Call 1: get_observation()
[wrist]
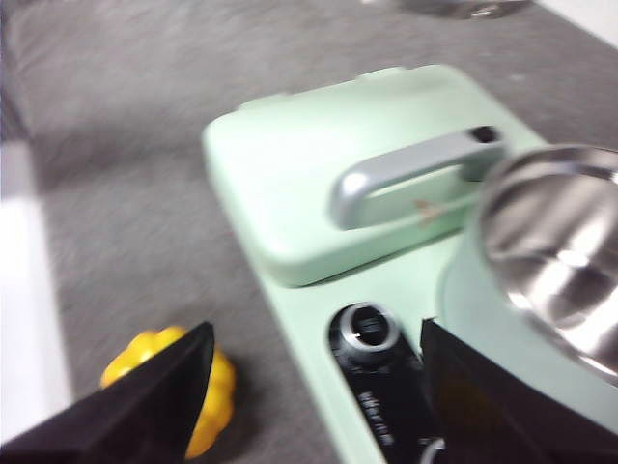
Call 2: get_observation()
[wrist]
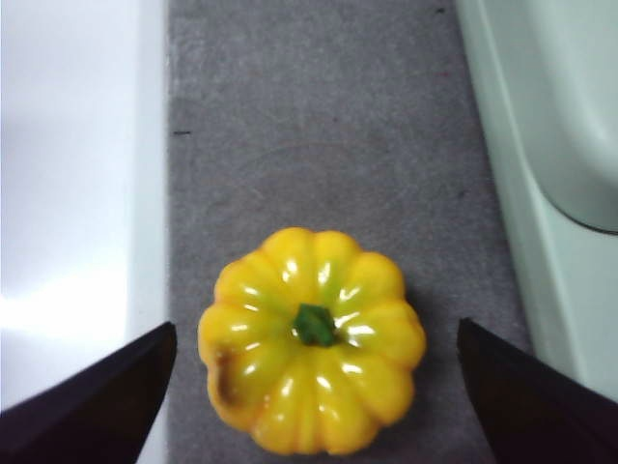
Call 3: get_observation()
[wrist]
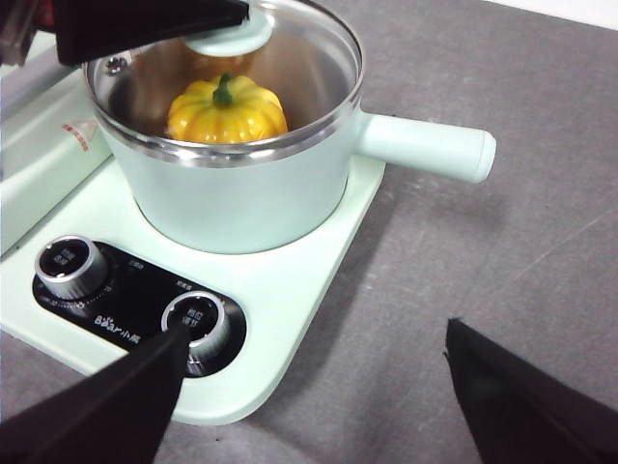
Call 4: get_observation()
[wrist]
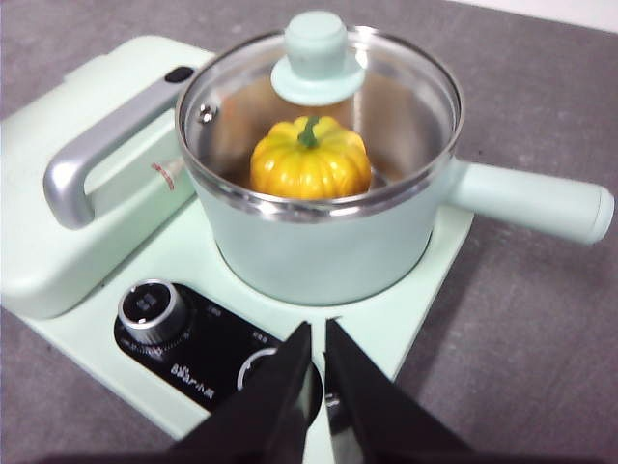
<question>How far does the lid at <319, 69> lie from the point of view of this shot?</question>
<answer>21.4 cm</answer>
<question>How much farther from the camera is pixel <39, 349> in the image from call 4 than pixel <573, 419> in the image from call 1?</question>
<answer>24.1 cm</answer>
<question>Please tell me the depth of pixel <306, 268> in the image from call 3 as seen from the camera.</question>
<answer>27.4 cm</answer>
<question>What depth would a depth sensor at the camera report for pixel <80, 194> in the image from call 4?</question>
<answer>25.7 cm</answer>
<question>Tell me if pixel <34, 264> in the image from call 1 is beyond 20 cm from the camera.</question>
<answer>Yep</answer>
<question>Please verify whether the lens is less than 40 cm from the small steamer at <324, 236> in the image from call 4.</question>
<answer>Yep</answer>
